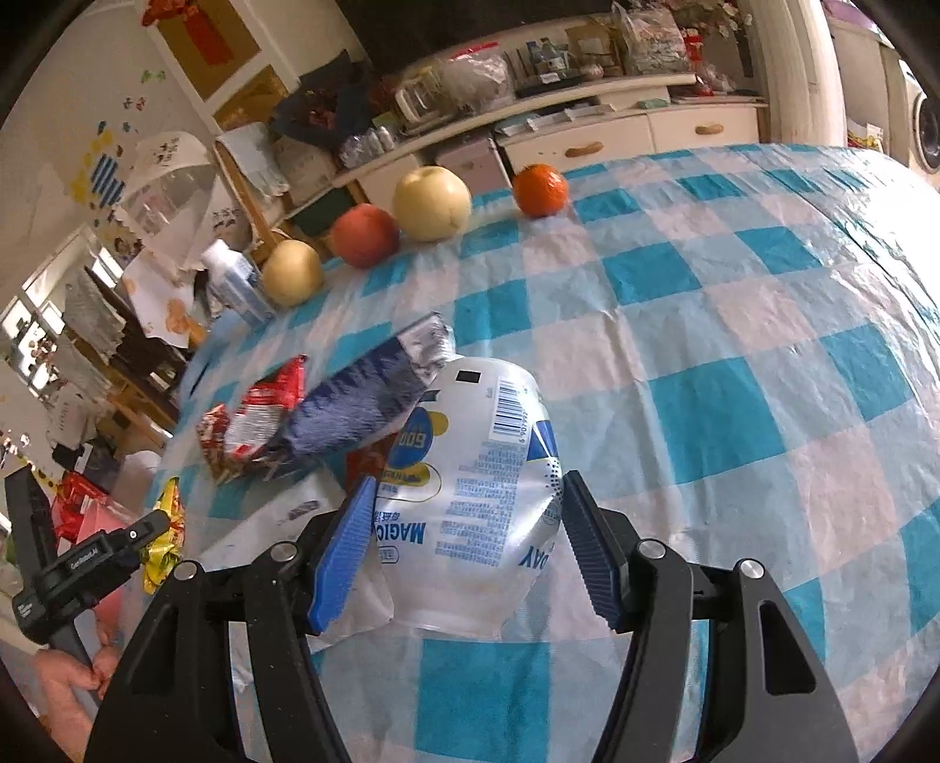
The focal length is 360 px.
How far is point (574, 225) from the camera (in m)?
0.275
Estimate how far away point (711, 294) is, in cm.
17.6
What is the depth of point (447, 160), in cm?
108.5
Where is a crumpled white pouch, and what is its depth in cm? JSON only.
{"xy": [476, 499], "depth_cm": 10.2}
